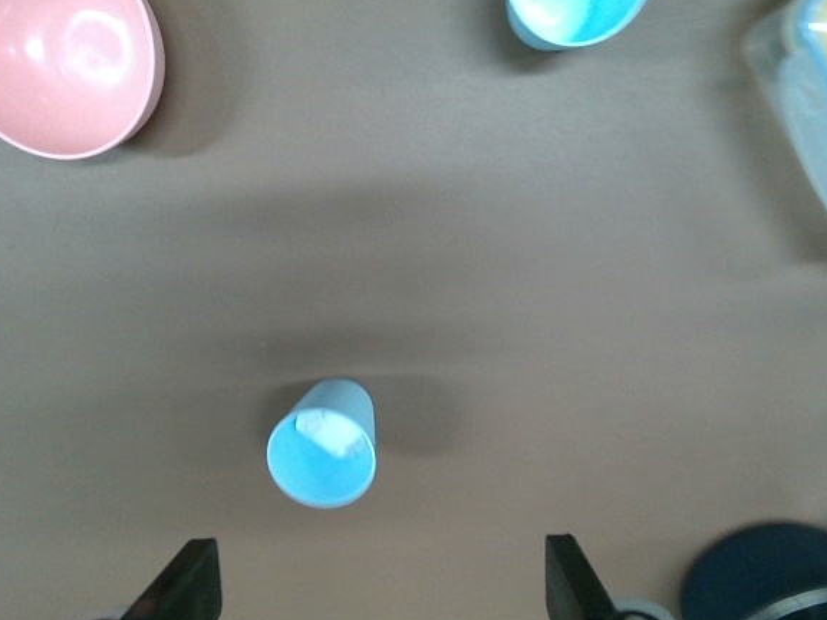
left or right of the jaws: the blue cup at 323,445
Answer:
left
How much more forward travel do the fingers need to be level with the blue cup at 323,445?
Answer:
approx. 11.0 in
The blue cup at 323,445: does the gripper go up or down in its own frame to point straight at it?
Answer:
down
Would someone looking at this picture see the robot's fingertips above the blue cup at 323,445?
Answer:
no
